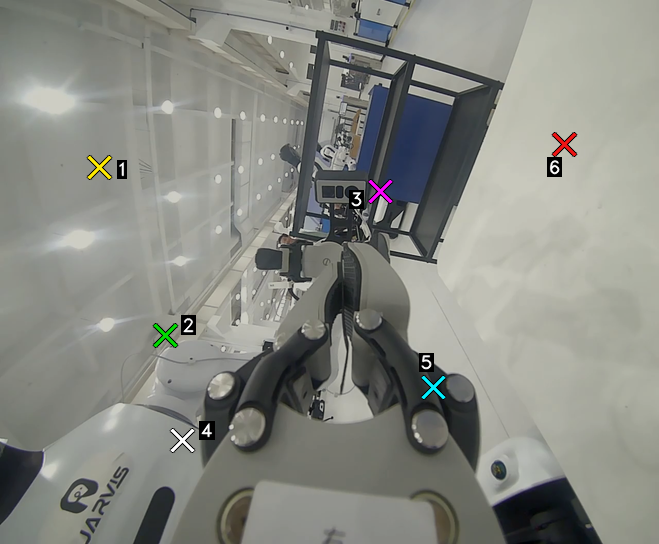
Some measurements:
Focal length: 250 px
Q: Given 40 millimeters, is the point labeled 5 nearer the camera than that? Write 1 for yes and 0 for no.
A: 0
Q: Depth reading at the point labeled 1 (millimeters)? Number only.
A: 2902
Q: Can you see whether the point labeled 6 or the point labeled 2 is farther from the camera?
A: point labeled 2
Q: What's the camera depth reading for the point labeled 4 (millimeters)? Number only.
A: 303
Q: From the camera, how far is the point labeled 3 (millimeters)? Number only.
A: 1182
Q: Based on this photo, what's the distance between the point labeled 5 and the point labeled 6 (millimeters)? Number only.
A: 402
